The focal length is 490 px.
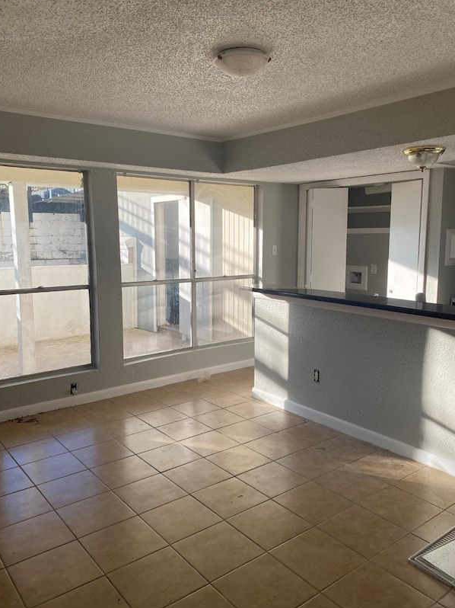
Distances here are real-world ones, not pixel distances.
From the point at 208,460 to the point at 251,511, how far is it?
651mm

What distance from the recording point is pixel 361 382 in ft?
11.6

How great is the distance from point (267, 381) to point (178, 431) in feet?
3.31

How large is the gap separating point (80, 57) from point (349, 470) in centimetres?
280

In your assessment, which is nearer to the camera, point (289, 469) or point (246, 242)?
point (289, 469)

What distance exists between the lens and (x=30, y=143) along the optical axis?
352 cm

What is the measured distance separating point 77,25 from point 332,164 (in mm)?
2512

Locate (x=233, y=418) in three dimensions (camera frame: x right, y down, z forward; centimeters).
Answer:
(5, 93, 397)

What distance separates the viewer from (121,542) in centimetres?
238

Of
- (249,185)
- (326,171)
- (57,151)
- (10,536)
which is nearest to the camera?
(10,536)

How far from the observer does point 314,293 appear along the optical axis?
386cm

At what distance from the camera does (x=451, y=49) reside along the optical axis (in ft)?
7.55

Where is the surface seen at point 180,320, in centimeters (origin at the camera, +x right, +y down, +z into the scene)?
(-49, 17, 508)

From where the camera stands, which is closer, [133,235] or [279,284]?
[133,235]

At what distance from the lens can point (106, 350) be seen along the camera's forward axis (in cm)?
444

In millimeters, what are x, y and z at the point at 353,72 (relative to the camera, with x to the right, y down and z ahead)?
(680, -1247, 2637)

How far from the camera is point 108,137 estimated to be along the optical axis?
3.89 metres

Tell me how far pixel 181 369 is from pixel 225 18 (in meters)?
3.60

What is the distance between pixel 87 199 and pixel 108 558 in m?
2.94

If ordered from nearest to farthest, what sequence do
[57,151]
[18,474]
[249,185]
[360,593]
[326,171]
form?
[360,593] → [18,474] → [57,151] → [326,171] → [249,185]

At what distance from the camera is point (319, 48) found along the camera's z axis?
228 cm

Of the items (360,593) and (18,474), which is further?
(18,474)

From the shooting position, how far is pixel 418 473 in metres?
3.05
